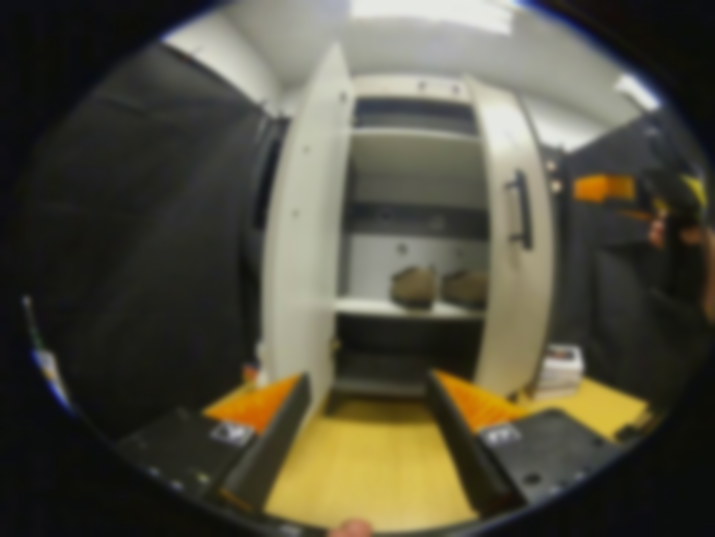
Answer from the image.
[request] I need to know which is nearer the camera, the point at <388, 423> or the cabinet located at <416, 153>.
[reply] the point at <388, 423>
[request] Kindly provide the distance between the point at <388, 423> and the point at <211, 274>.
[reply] 0.810 m
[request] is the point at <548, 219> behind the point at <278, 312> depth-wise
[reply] yes
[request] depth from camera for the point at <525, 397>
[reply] 0.429 m
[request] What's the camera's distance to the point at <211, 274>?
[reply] 0.791 m
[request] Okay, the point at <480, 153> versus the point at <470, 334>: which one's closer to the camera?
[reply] the point at <480, 153>
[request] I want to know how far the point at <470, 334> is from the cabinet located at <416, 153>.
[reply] 0.605 m
